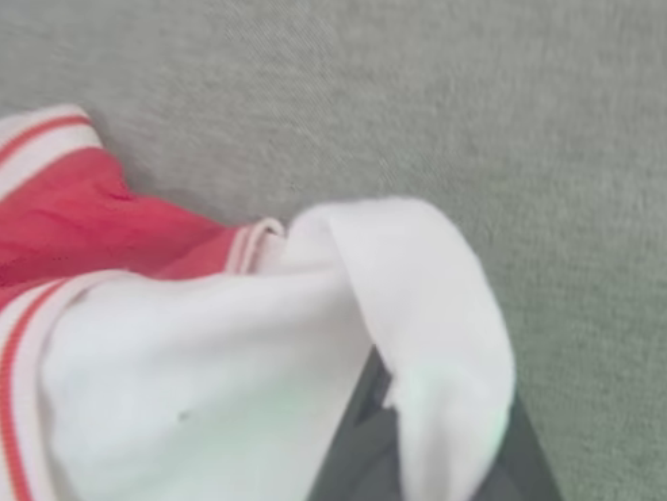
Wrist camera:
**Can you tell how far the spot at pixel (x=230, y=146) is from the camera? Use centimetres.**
22.1

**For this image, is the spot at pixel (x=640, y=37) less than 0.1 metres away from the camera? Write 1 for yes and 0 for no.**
0

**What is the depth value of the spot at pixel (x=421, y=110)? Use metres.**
0.210

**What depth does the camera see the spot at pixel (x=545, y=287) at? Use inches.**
7.3

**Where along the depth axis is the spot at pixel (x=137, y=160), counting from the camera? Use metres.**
0.228

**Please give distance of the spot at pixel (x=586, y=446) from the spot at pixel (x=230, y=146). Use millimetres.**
139

